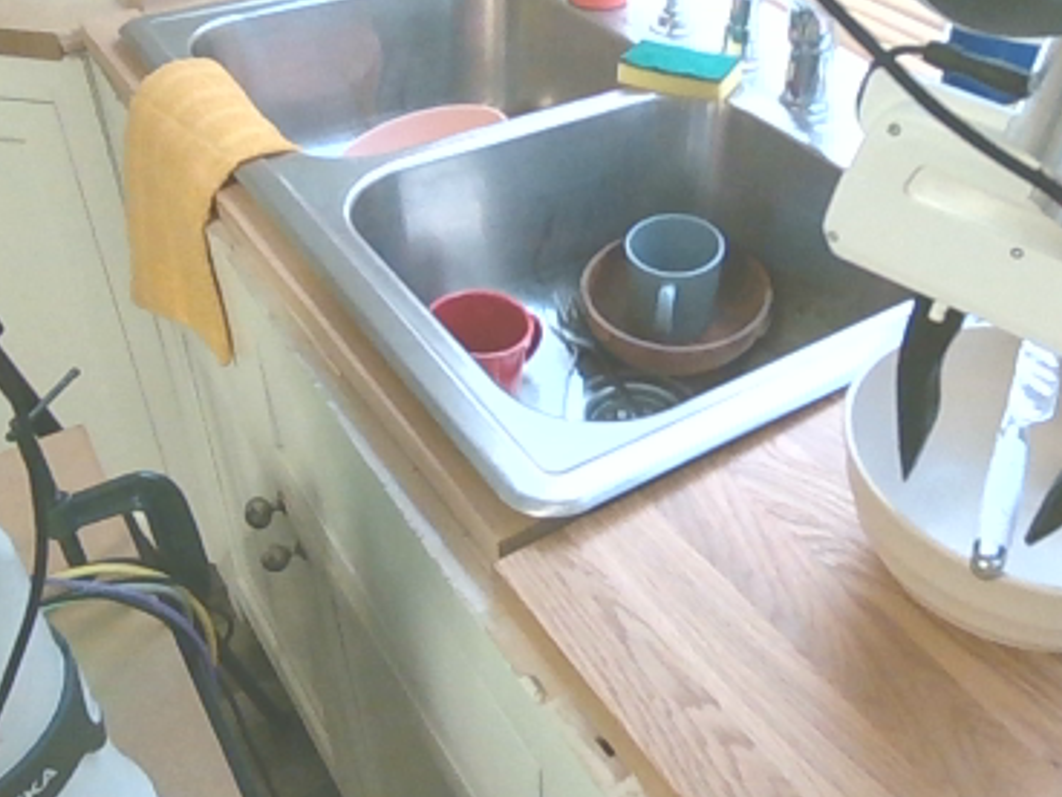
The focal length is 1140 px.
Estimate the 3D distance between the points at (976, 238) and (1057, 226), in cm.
3.0
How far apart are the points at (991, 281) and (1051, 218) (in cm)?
3.5
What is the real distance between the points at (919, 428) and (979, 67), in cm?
16.3
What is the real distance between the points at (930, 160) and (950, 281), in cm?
5.0
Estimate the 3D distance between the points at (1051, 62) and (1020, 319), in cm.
10.5
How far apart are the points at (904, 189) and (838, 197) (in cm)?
2.9
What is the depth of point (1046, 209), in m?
0.423
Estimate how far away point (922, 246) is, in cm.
45.5
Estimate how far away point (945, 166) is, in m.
0.438
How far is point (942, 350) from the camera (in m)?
0.478
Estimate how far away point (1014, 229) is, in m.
0.430
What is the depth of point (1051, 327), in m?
0.438
